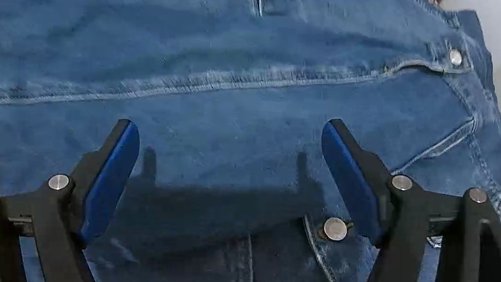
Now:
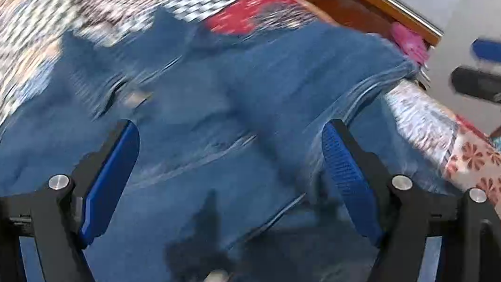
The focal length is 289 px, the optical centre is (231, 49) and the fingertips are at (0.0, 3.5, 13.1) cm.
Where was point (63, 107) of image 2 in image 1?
out of view
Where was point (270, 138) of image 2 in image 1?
[407, 80]
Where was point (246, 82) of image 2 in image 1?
[387, 19]
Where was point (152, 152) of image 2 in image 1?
[284, 50]
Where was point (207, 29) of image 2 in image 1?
out of view
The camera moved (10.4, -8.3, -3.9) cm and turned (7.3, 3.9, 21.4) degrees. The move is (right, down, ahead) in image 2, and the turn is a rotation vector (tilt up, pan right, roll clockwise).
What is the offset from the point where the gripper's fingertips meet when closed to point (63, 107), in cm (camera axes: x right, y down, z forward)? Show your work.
Same point in image 1: out of view, so can't triangulate
Estimated depth ≈ 27.4 cm
Right of the camera ≈ -18.3 cm
Down from the camera ≈ 6.4 cm
From the fingertips = (right, down, depth) − fingertips = (-18.3, 6.4, 27.4) − (0.0, 3.5, 13.1) = (-18.3, 2.9, 14.3) cm
Is that point where the fingertips would close? no
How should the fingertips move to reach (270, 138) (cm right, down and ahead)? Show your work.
Same point in image 1: (407, 80)
Lens distortion: too large to triangulate
Estimated depth ≈ 26.0 cm
Right of the camera ≈ 3.7 cm
Down from the camera ≈ 8.4 cm
From the fingertips = (right, down, depth) − fingertips = (3.7, 8.4, 26.0) − (0.0, 3.5, 13.1) = (3.7, 4.9, 12.9) cm
Is that point where the fingertips would close? no
